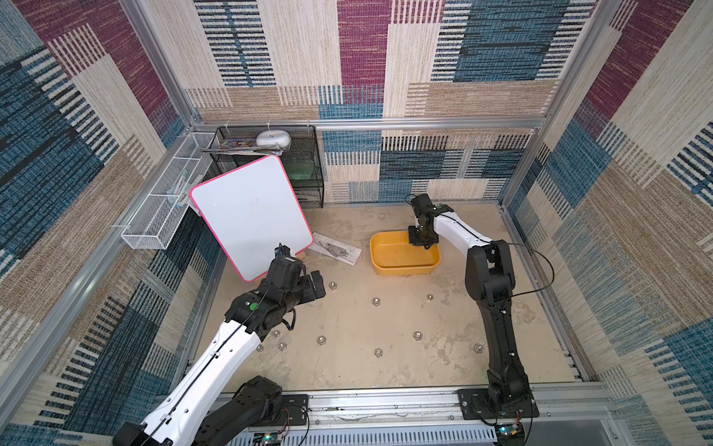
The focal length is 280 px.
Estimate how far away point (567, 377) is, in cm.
80.9
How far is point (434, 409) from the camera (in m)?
0.75
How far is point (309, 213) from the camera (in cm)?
121.0
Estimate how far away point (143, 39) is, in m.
0.74
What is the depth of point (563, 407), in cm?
75.5
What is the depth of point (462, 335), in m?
0.88
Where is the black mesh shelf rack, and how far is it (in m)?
(296, 146), 1.044 m
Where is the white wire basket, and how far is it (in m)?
(155, 223), 0.716 m
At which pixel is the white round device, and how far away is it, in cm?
(277, 138), 90.4 cm
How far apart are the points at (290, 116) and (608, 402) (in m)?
1.26
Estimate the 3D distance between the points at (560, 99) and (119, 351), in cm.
140.5
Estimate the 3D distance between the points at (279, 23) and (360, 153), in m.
0.47
